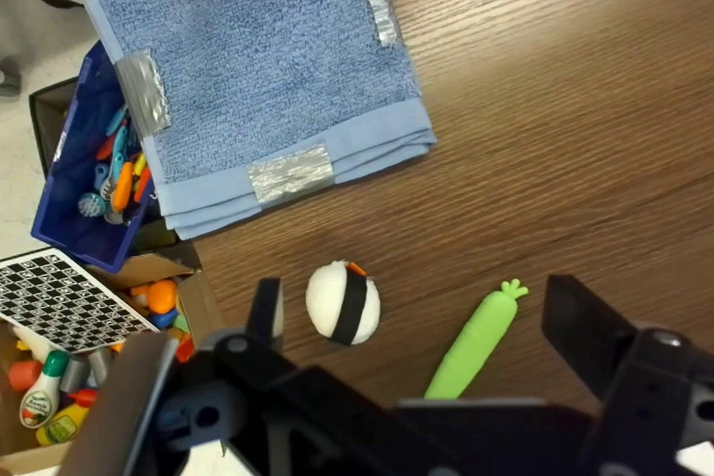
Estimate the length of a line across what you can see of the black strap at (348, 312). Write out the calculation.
Real span: about 4.0 cm
Edge pixels: (341, 342), (358, 274)
Span in the image = sqrt((358 - 341)^2 + (342 - 274)^2) = 70 px
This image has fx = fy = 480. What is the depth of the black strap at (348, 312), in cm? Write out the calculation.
Depth = focal length * real span / span in the image = 480 * 4.0 / 70 = 27.4 cm
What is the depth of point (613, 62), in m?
0.296
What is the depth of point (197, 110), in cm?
28.1
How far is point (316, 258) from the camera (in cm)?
31.1
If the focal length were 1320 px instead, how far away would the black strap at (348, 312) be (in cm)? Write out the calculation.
Depth = focal length * real span / span in the image = 1320 * 4.0 / 70 = 75.4 cm
